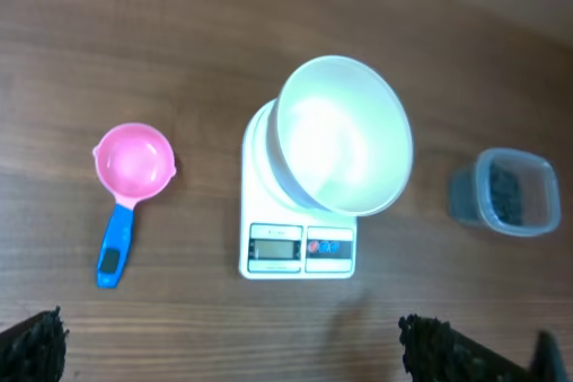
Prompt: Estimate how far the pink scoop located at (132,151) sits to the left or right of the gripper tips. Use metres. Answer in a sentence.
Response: To be in line with the pink scoop located at (132,151), the fingertips should slide 0.114 m left.

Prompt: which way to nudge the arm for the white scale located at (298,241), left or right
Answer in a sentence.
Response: In this image, the white scale located at (298,241) sits on the gripper's right.

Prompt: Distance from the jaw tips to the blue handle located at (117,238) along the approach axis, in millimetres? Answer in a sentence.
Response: Only counting the approach direction, the blue handle located at (117,238) is forward of the fingertip plane by 232 mm.

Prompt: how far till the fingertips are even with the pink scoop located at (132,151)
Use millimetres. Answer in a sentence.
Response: The approach depth from the fingertips to the pink scoop located at (132,151) is about 294 mm.

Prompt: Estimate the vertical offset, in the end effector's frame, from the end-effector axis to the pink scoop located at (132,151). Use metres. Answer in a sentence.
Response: In gripper coordinates, the vertical correction needed to align with the pink scoop located at (132,151) is 0.046 m down.

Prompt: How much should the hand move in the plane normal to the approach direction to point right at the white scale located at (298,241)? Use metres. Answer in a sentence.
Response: The in-plane displacement from the gripper axis to the white scale located at (298,241) amounts to 0.066 m right and 0.155 m down.

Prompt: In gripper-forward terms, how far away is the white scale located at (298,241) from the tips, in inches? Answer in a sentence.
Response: Depth-wise, along the approach, the white scale located at (298,241) lies in front of the fingers by 11.6 in.

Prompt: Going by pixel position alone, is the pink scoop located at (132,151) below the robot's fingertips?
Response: No.

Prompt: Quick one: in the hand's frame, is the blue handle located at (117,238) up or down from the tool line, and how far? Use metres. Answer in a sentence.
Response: The TCP, moving up or down in gripper coordinates to center on the blue handle located at (117,238), needs to go 0.113 m down.

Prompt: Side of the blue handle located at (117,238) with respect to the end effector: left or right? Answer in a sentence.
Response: The lateral correction needed for the blue handle located at (117,238) is to the left.

